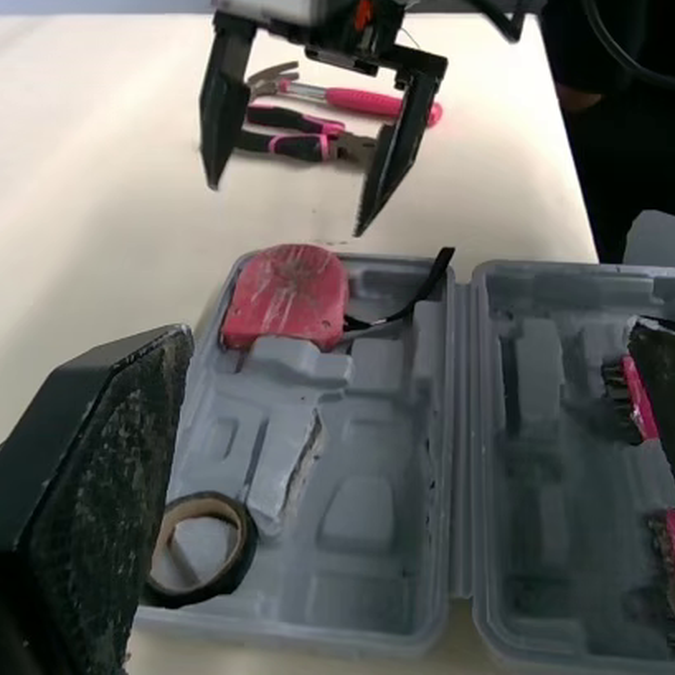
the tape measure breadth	5.4 centimetres
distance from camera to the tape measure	31.1 centimetres
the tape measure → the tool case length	13.2 centimetres
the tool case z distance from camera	25.4 centimetres
